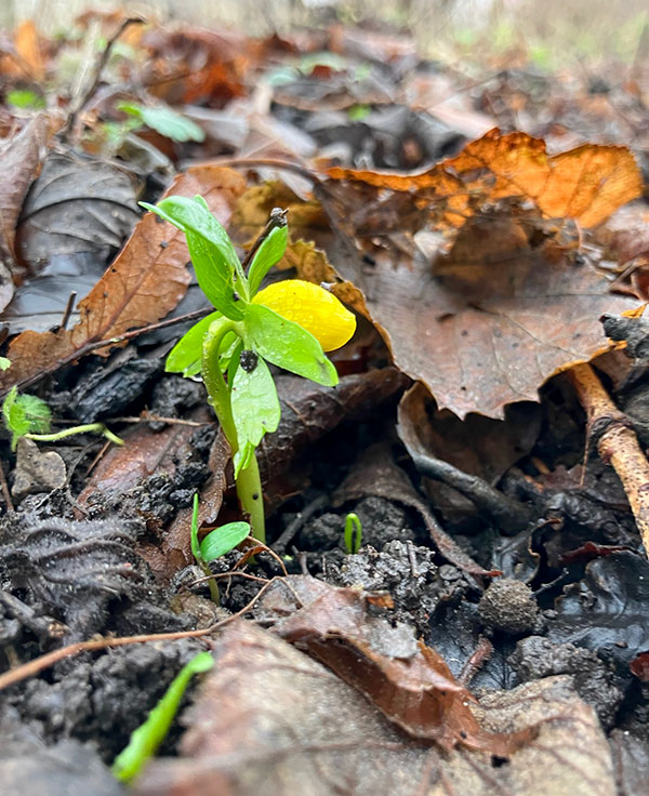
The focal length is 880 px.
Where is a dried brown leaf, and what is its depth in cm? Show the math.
Location: (490, 314)
Edges: (305, 272), (636, 307)
Span in pixels = √((636 − 305)² + (307 − 272)²) = 333 px
Physical span ≈ 6.6 cm
Distance = focal length × physical span ÷ span in pixels = 880 × 6.6 ÷ 333 = 17.4 cm
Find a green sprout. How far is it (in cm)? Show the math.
Location: (252, 335)
Edges: (203, 199), (265, 536)
Span in pixels = √((265 − 203)² + (536 − 199)²) = 343 px
Physical span ≈ 5.3 cm
Distance = focal length × physical span ÷ span in pixels = 880 × 5.3 ÷ 343 = 13.6 cm
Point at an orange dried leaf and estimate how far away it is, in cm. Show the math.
Location: (518, 176)
Edges: (330, 176), (641, 181)
Span in pixels = √((641 − 330)² + (181 − 176)²) = 311 px
Physical span ≈ 6.2 cm
Distance = focal length × physical span ÷ span in pixels = 880 × 6.2 ÷ 311 = 17.5 cm
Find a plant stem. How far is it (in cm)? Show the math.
Location: (227, 424)
Edges: (212, 324), (264, 543)
Span in pixels = √((264 − 212)² + (543 − 324)²) = 225 px
Physical span ≈ 3.6 cm
Distance = focal length × physical span ÷ span in pixels = 880 × 3.6 ÷ 225 = 14.1 cm
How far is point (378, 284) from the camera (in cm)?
18.2
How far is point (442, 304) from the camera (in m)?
0.181
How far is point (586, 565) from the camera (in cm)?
14.6
